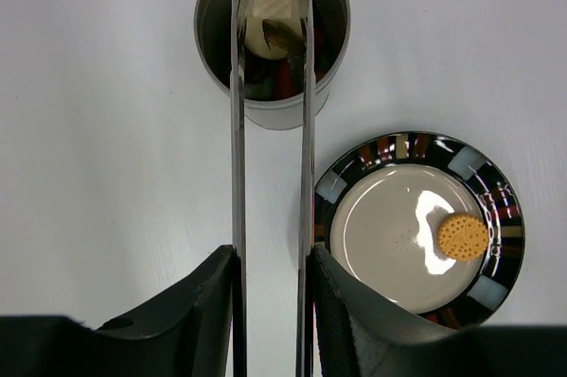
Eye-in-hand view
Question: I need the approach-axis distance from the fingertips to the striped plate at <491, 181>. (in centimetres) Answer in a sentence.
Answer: For the fingertips to be even with the striped plate at <491, 181>, the arm must advance 17.5 centimetres.

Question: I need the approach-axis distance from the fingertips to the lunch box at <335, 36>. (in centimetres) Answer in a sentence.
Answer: For the fingertips to be even with the lunch box at <335, 36>, the arm must advance 18.7 centimetres.

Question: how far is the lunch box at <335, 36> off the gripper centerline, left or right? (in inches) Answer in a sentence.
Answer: The lateral offset of the lunch box at <335, 36> from the gripper fingertips is 1.8 inches to the right.

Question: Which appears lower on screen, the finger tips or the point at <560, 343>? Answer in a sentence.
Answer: In the picture, the point at <560, 343> appears lower than the finger tips.

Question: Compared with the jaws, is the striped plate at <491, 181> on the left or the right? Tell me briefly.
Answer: The striped plate at <491, 181> lies to the gripper's right.

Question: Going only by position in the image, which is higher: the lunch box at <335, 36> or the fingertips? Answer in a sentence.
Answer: In the image, the lunch box at <335, 36> appears higher than the fingertips.

